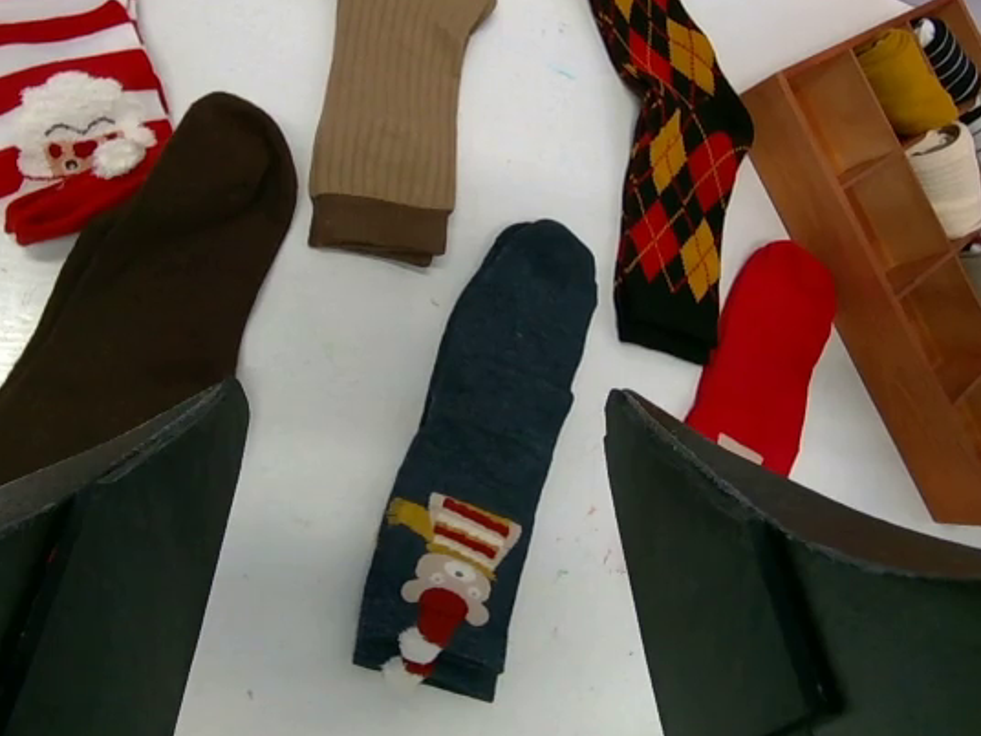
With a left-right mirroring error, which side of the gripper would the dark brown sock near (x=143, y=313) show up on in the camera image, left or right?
right

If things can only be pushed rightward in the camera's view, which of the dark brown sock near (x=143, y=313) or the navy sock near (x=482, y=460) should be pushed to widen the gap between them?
the navy sock

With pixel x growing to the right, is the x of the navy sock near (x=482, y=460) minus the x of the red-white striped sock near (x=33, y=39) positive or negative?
positive

